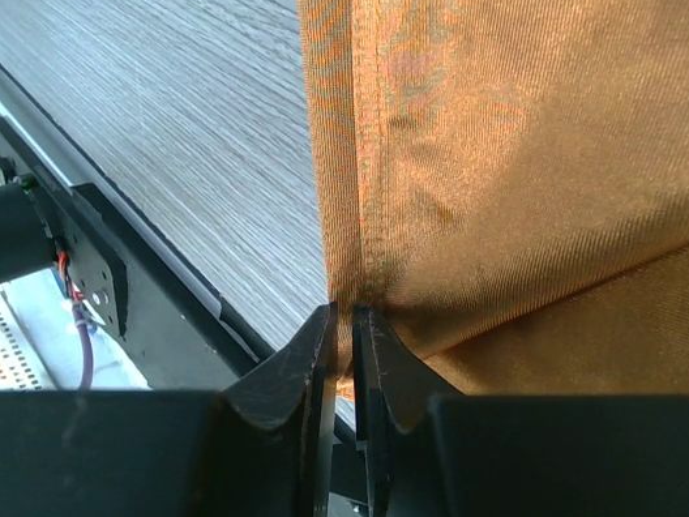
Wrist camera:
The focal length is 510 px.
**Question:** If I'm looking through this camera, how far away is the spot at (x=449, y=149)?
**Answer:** Around 11.4 cm.

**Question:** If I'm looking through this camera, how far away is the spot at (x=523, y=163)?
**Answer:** Around 10.2 cm.

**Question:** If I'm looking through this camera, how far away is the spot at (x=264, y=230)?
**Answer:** Around 18.4 cm.

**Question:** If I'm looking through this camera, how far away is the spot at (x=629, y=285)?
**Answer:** Around 9.7 cm.

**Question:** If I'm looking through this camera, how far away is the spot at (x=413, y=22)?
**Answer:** Around 10.9 cm.

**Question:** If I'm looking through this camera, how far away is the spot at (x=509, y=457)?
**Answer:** Around 3.2 cm.

